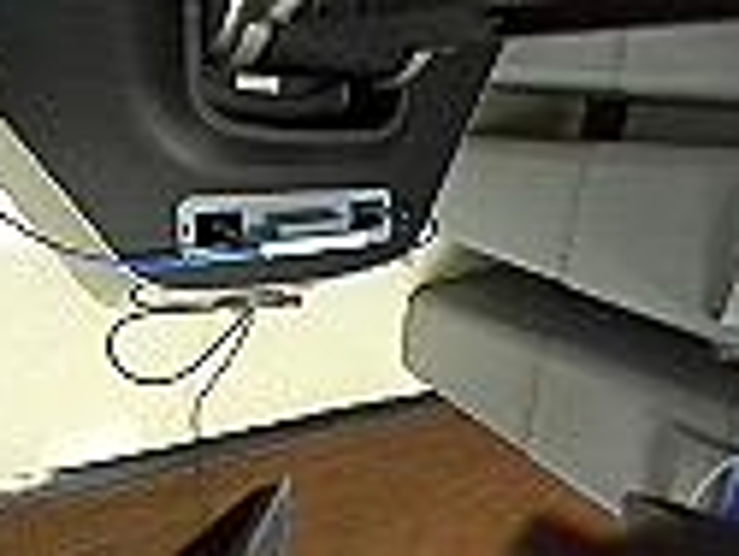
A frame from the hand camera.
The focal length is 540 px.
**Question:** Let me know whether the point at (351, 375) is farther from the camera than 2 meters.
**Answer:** no

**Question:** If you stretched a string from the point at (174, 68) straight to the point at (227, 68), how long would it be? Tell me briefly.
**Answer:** Straight line: 0.038 meters.

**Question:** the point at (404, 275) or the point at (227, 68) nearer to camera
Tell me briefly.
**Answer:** The point at (227, 68) is closest.

